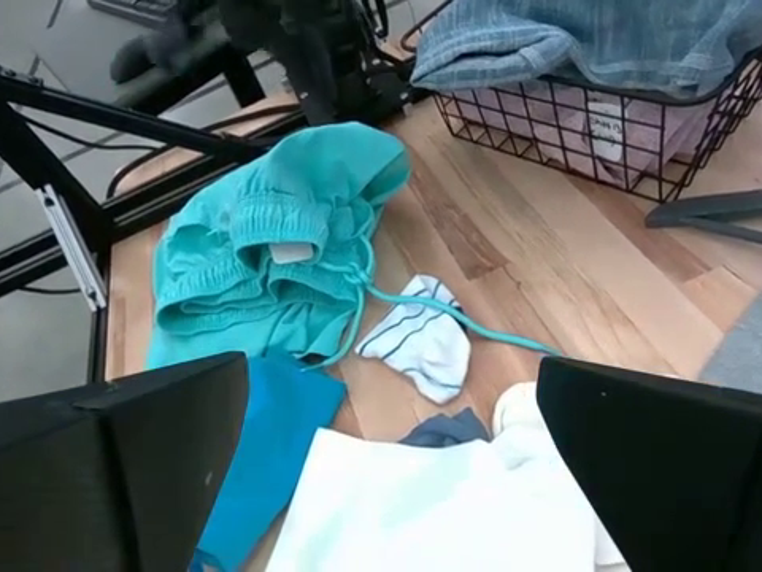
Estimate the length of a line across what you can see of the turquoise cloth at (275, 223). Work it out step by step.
Physical size: about 17.3 cm
Edge pixels: (270, 151), (284, 352)
Size in the image = sqrt((284 - 270)^2 + (352 - 151)^2) = 201 px
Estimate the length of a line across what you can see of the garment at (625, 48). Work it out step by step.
Physical size: about 25.6 cm
Edge pixels: (418, 48), (753, 48)
Size in the image = 753 - 418 = 335 px
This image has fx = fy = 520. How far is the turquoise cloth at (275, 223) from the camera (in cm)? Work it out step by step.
Depth = focal length * physical size / size in the image = 520 * 17.3 / 201 = 44.8 cm
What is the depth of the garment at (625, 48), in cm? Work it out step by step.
Depth = focal length * physical size / size in the image = 520 * 25.6 / 335 = 39.7 cm
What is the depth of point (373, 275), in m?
0.491
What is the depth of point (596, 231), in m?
0.441
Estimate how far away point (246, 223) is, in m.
0.425
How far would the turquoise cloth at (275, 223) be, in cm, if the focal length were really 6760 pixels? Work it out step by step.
Depth = focal length * physical size / size in the image = 6760 * 17.3 / 201 = 581.8 cm
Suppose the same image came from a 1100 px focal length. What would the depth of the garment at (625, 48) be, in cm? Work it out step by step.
Depth = focal length * physical size / size in the image = 1100 * 25.6 / 335 = 84.1 cm
